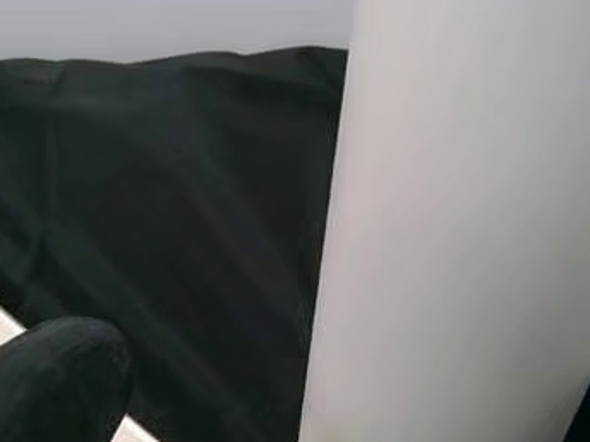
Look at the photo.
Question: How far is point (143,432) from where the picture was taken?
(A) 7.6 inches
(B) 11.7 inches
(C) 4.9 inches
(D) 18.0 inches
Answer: A

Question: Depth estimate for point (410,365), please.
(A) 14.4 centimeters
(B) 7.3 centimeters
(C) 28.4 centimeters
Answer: B

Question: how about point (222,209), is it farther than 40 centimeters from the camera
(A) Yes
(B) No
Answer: B

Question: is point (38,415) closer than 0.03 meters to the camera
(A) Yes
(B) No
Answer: B

